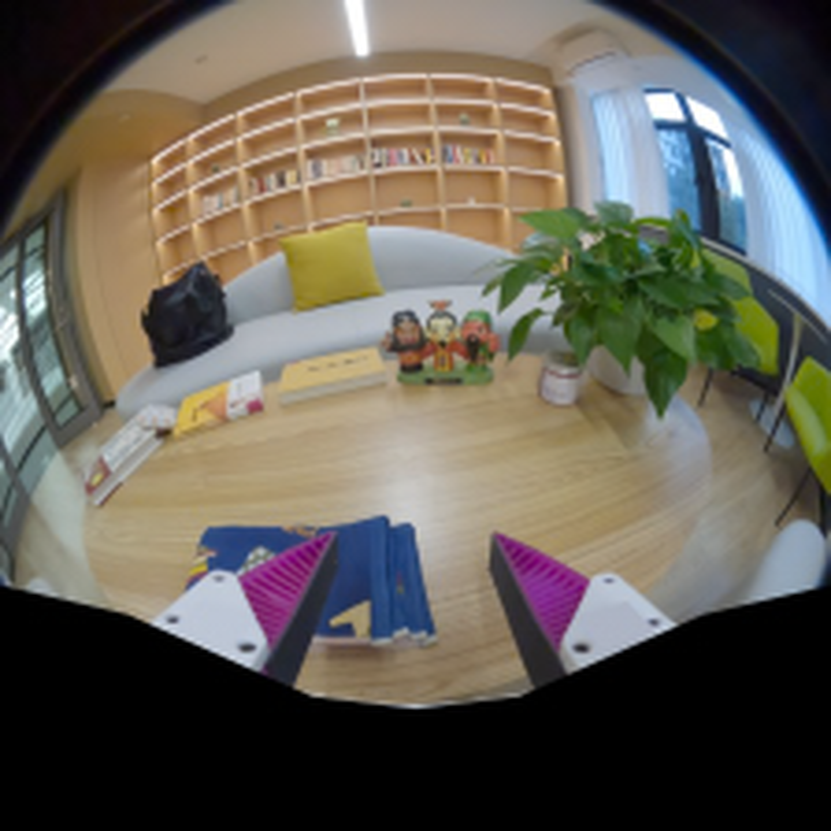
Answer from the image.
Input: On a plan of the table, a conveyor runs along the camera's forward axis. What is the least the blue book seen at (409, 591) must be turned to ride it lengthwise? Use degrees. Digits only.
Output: 7
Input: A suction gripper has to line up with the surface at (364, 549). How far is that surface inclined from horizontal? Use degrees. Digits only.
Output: 15
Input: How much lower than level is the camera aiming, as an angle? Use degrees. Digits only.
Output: 35
